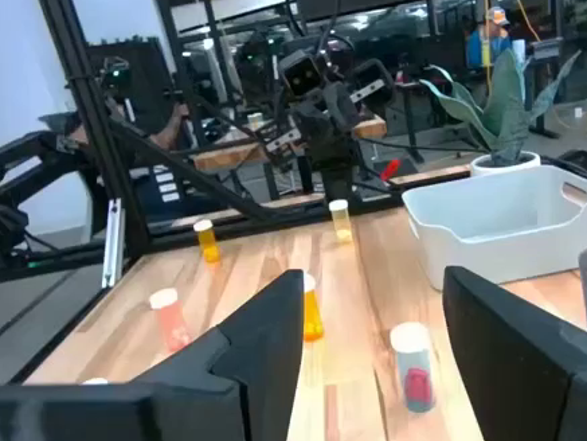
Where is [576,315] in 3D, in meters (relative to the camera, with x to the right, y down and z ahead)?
(0.250, 0.084, 0.361)

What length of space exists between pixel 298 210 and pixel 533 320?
688 mm

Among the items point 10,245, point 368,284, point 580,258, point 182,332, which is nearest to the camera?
point 580,258

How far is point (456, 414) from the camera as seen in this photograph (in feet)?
0.976

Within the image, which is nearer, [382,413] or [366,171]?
[382,413]

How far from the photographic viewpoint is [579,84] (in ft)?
12.702

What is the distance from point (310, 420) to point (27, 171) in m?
0.738

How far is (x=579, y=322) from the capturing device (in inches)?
13.77

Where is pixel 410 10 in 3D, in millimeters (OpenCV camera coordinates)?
(994, -1788, 3609)

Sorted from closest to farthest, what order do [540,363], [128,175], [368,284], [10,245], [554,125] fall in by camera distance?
[540,363]
[368,284]
[128,175]
[10,245]
[554,125]

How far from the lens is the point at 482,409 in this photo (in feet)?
0.269

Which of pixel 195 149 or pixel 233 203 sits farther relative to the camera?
pixel 195 149

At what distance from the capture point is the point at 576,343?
63 mm

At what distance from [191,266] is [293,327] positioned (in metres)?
0.618

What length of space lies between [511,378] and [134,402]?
6.1cm

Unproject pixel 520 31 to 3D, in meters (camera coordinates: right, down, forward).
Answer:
(1.978, -1.650, 3.596)

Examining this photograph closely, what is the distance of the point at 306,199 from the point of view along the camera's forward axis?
0.832 m

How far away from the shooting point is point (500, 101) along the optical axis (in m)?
0.538

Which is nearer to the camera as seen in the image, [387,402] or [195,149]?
[387,402]

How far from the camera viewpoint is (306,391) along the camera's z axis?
0.361m

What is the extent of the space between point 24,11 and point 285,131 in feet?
11.281

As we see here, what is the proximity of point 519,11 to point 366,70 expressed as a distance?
12.719ft

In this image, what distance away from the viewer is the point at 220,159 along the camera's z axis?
174.3cm
